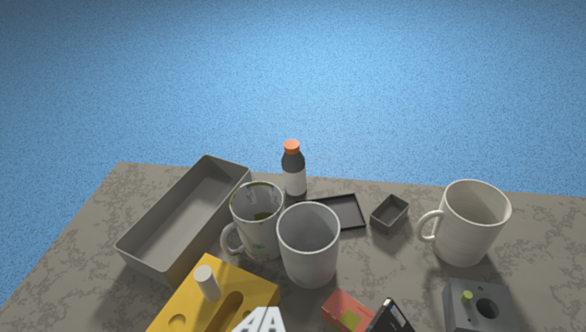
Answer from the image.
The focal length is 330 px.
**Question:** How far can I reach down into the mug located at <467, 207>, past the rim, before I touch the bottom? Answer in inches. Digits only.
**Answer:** 4.6

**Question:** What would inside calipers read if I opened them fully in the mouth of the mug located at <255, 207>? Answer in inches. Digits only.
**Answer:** 3.4

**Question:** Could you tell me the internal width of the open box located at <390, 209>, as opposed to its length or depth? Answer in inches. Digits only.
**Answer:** 1.6

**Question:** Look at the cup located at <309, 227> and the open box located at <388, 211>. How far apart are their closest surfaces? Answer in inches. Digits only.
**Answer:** 3.8

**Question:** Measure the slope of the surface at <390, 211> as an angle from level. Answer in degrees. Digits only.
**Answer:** 0

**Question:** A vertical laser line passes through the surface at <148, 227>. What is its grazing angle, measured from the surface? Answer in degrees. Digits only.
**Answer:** 0

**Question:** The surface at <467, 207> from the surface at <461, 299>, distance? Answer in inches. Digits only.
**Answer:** 7.0

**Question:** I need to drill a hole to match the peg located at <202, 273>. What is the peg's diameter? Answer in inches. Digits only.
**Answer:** 1.0

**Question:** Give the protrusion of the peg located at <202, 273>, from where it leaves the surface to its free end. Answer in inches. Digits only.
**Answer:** 2.5

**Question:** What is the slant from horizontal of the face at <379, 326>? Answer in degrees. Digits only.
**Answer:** 46

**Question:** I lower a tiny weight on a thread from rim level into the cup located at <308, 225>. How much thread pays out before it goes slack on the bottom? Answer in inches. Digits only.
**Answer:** 4.4

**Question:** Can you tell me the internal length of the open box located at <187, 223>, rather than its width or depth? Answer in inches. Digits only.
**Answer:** 10.3

